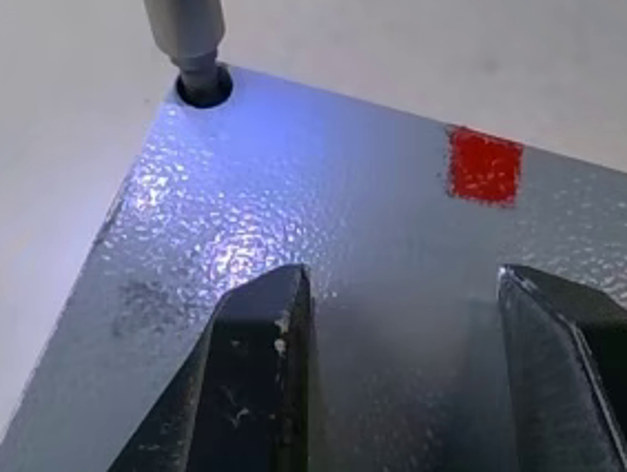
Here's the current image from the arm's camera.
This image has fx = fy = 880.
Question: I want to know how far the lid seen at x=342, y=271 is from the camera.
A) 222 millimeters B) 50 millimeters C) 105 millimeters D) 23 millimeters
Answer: C

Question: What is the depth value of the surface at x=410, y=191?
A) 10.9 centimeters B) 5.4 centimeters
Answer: A

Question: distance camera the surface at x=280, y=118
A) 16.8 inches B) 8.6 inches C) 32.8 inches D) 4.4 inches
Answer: D

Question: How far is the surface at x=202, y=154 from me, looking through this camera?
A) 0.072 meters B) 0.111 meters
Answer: B

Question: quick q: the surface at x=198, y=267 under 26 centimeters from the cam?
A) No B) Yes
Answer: B

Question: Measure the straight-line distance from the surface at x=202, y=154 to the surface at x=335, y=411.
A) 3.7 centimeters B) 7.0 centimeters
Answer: A

